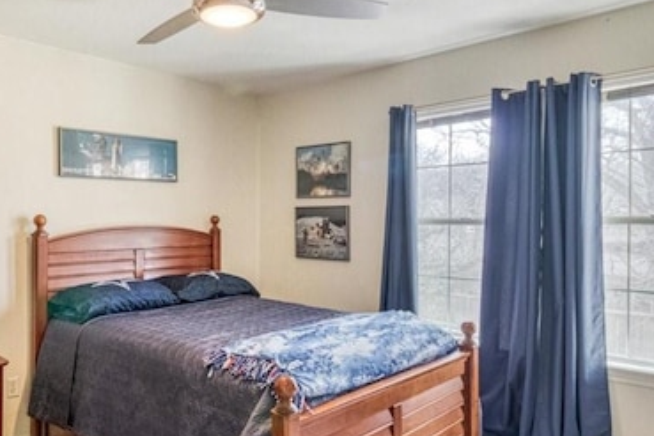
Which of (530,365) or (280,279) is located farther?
(280,279)

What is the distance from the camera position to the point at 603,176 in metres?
3.36

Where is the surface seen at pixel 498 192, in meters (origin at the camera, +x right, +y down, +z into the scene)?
(1.05, -0.16, 3.55)

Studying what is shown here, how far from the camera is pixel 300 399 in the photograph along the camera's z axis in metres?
1.90

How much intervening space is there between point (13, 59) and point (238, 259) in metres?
2.43

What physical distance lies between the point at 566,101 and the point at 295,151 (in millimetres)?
2136

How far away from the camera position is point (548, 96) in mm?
3385

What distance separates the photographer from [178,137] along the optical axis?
4220 millimetres

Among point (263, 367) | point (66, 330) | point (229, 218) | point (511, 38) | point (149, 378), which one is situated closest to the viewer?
point (263, 367)

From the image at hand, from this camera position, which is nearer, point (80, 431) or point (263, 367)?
point (263, 367)

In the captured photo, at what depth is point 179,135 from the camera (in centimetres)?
424

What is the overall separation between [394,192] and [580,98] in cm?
127

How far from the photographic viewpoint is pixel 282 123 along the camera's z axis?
4.79 meters

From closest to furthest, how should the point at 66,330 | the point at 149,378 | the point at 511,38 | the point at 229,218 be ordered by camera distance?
the point at 149,378, the point at 66,330, the point at 511,38, the point at 229,218

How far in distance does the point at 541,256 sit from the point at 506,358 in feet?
2.31

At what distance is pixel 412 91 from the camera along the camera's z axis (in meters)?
4.03

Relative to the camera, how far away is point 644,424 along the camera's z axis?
10.3 ft

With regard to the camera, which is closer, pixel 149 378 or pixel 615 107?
pixel 149 378

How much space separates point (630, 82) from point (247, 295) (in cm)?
278

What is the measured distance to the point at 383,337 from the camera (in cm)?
258

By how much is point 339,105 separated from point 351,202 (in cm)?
81

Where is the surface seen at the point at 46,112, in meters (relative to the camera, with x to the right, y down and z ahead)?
(-1.88, -0.71, 3.34)

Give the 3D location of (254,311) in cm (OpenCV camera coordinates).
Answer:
(-49, 61, 347)
